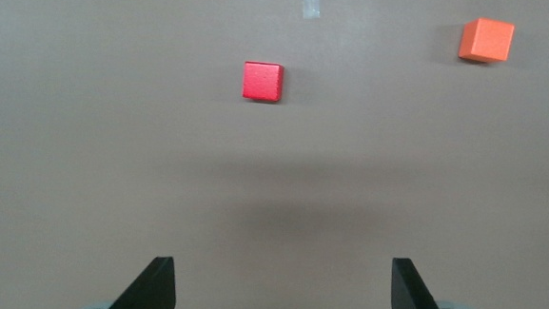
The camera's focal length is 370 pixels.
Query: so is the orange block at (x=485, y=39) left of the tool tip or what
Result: no
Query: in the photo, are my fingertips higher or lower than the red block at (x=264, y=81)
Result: lower
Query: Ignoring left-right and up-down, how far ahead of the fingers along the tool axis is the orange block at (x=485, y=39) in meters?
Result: 0.34 m
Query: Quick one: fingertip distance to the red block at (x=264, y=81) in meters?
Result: 0.36 m
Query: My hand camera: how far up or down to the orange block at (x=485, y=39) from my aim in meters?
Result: 0.15 m up
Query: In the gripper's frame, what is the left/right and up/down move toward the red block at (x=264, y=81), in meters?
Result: 0.05 m left, then 0.09 m up
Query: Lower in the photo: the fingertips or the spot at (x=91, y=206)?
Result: the fingertips
